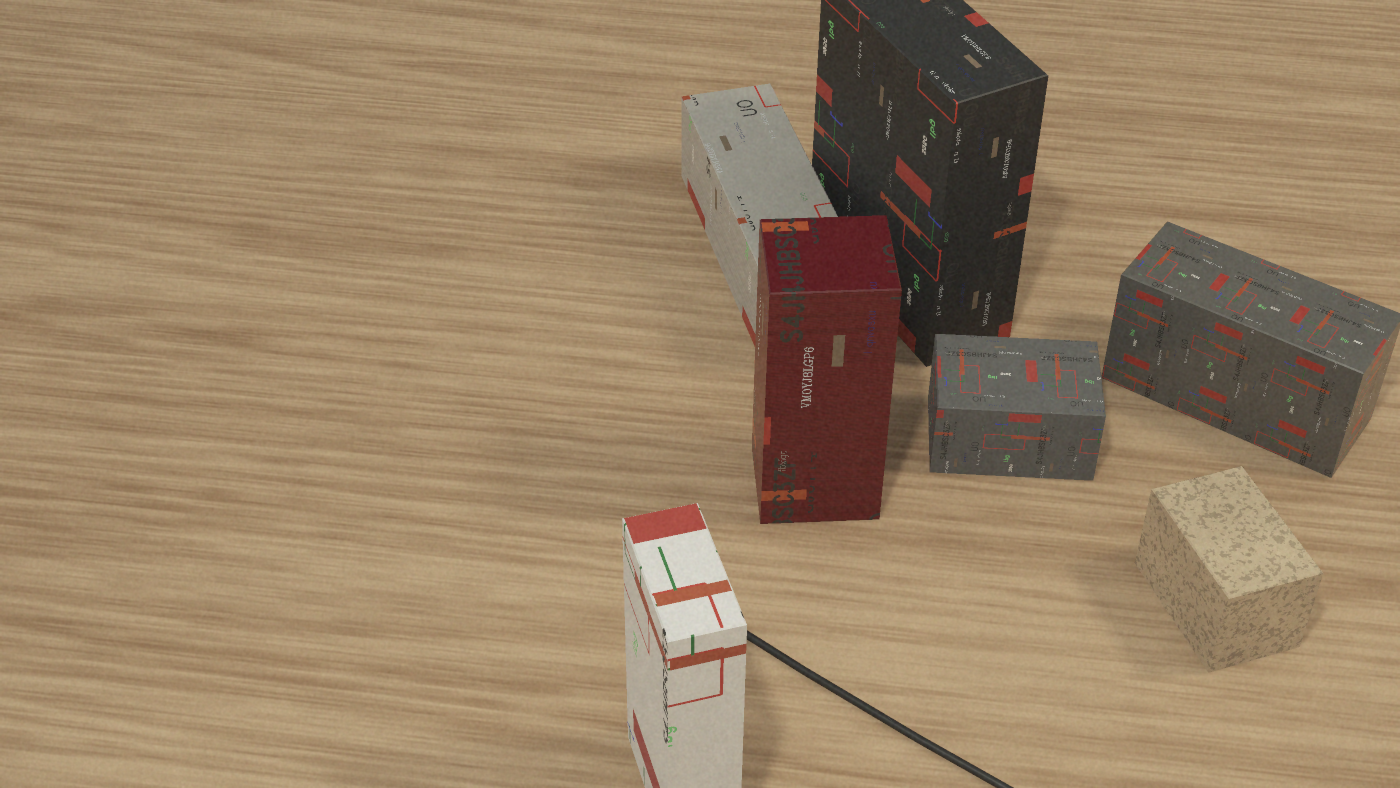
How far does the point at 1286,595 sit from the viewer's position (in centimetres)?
111.9

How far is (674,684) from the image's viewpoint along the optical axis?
0.957 m

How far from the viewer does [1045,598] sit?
3.890 ft

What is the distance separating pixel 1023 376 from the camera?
1.242 m

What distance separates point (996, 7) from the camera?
164.9 cm

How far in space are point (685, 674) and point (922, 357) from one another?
1.425 feet

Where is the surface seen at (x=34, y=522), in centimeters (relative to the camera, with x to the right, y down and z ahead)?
(-39.9, 7.7, 122.4)

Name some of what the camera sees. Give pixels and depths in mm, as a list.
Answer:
- box (682, 653): 944 mm

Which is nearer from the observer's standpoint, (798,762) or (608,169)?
(798,762)

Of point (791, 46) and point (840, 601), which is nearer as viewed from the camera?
point (840, 601)

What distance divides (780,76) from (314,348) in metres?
0.448

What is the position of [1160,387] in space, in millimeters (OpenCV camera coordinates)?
(293, -4, 1299)

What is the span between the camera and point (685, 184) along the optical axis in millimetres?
1471

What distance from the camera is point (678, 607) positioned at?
3.116 feet

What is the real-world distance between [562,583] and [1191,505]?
36.3cm

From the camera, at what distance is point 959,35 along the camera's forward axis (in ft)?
4.073

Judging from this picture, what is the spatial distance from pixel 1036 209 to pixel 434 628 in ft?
1.820

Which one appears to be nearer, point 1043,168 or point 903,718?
point 903,718
